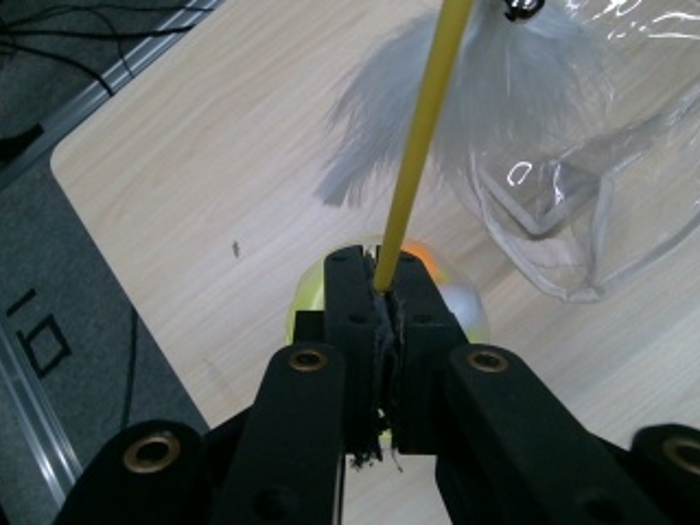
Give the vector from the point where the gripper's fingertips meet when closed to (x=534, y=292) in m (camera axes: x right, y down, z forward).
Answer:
(0.143, 0.016, 0.274)

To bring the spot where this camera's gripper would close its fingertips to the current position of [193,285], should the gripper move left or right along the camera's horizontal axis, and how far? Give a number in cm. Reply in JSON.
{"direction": "left", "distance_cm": 15.0}

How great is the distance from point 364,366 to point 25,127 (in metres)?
1.57

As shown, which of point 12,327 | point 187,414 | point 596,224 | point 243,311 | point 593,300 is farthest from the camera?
point 12,327

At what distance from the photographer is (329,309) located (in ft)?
0.30

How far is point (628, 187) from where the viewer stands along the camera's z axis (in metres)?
0.39

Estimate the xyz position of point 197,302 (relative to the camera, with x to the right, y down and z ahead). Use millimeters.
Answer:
(-141, 37, 433)

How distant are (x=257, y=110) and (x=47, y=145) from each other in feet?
3.68

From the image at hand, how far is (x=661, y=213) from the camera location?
1.251 ft

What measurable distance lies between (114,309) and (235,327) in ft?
2.89

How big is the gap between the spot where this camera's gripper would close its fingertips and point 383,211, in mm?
309

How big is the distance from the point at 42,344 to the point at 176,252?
38.85 inches

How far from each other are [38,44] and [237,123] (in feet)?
4.21

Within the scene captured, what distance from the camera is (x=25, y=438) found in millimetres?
1151

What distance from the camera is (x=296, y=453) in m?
0.06

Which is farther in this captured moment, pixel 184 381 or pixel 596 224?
pixel 184 381

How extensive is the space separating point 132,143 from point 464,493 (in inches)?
19.28

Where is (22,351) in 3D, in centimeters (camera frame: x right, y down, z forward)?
(-84.7, 22.9, 118.2)

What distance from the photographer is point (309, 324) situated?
0.316 ft

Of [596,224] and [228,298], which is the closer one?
[596,224]

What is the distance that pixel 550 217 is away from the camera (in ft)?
1.28

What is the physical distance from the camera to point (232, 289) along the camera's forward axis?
1.409 ft

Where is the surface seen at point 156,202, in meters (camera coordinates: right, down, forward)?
(-0.190, -0.059, 0.456)

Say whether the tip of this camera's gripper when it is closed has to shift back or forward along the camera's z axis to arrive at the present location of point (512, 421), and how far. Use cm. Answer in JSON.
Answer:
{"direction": "back", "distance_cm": 5.3}

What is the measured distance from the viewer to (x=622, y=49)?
405mm

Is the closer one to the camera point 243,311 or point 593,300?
point 593,300

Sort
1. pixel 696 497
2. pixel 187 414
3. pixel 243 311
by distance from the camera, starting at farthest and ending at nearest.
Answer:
pixel 187 414
pixel 243 311
pixel 696 497
